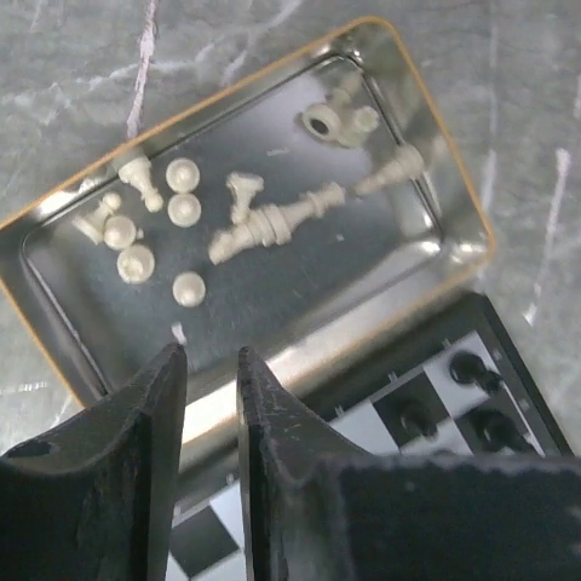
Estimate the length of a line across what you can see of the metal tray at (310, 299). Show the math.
Physical size: about 19.2 cm
Opposite edges: (58, 371), (443, 128)
Size in the image = sqrt((443 - 58)^2 + (371 - 128)^2) = 455 px
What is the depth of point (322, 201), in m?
0.255
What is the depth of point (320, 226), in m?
0.264
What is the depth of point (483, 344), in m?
0.262
